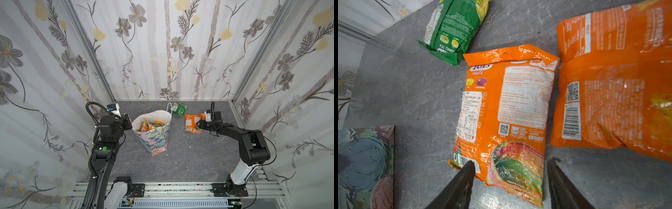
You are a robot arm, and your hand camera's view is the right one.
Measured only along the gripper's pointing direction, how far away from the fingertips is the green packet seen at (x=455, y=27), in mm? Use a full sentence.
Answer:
Ignoring sideways offset, the green packet seen at (x=455, y=27) is ahead of the fingertips along the tool axis by 165 mm.
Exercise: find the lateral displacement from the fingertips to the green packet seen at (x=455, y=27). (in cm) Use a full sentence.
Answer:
The lateral move that lines the hand up with the green packet seen at (x=455, y=27) is 9 cm to the left.
